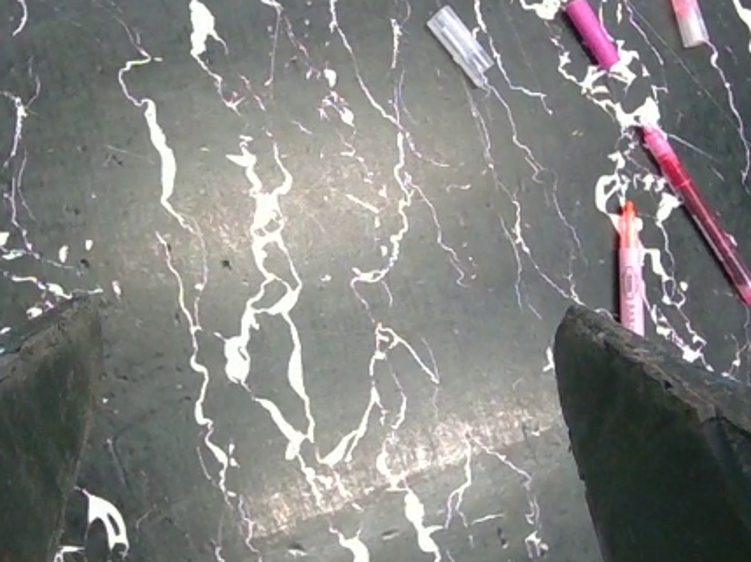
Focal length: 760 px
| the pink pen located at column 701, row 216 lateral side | right |
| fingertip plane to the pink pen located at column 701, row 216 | 186 mm |
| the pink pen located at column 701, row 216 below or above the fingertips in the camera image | above |
